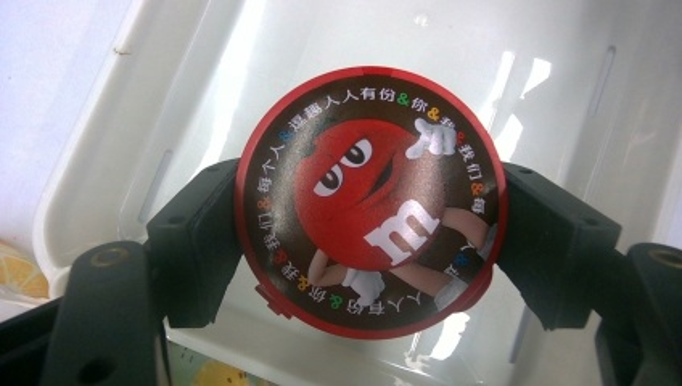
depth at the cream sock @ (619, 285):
Not visible.
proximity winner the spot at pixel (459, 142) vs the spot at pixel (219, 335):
The spot at pixel (459, 142).
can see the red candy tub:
Yes.
